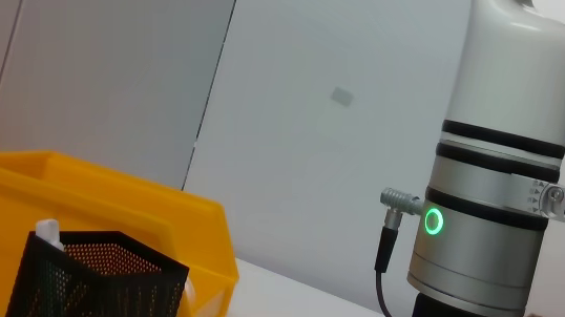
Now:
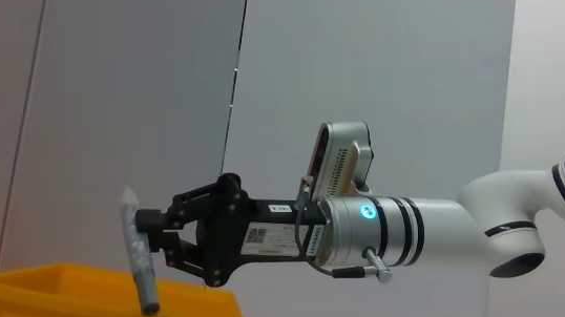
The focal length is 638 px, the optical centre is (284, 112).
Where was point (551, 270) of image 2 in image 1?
hidden
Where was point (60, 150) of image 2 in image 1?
[57, 35]
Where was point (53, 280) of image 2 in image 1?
[39, 167]
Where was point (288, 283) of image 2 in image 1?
[267, 201]
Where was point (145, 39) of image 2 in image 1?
out of view
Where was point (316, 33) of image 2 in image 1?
out of view
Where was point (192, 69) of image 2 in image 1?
out of view
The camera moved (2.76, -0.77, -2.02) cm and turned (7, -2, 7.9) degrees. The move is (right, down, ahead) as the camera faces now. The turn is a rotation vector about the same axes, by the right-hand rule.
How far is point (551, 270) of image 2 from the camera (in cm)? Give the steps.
Same point in image 1: hidden, so can't triangulate
Estimated depth ≈ 244.7 cm
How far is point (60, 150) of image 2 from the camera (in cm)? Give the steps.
Same point in image 1: (57, 35)
Lens distortion: small
Without the rotation = (57, 35) rotated by (-7, 2, -7.9) degrees = (80, 143)
Shift in x = 80 - 60 = 20 px
Pixels from centre = 80 - 284 = -204 px
Depth = (focal length × move right - pixels from centre × move ahead) / shift = (638 × 2.76 - (-204) × (-2.02)) / 20 = (1760.88 - 412.08) / 20 = 1348.8 / 20 = 67.4 cm
